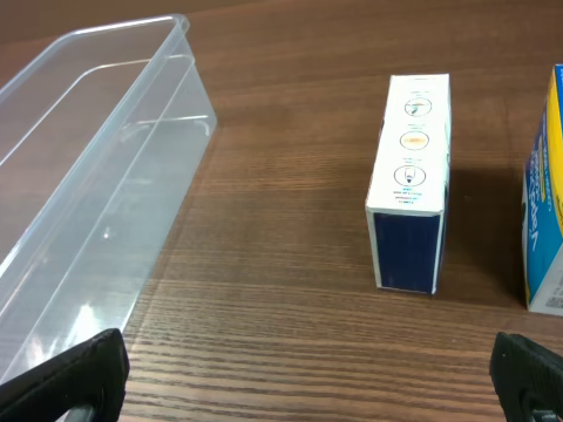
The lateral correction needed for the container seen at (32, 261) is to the left.
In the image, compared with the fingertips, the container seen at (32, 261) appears higher.
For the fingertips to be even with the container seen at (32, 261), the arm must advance 8.3 centimetres.
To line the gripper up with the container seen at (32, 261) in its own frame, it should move 14.0 centimetres to the left and 2.8 centimetres down.
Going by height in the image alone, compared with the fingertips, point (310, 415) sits lower.
